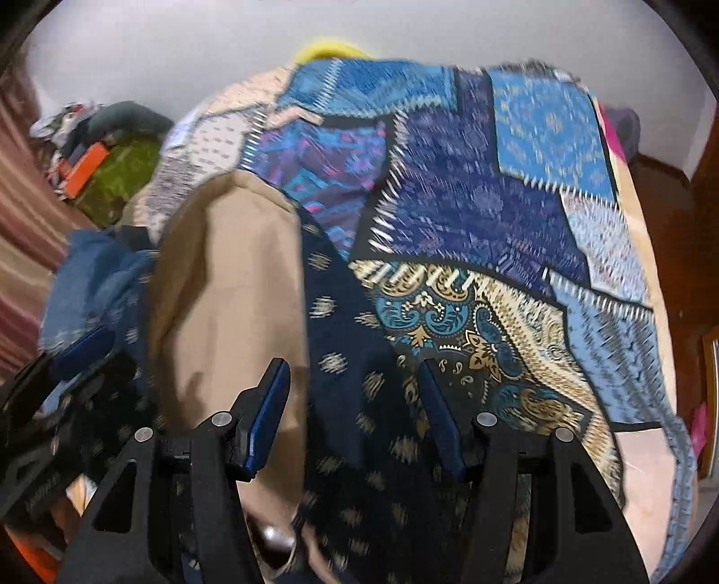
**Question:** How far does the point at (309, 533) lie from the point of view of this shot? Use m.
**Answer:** Approximately 0.103 meters.

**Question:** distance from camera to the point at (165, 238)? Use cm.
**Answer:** Approximately 16.9 centimeters.

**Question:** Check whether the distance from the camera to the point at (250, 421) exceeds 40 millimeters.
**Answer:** Yes.

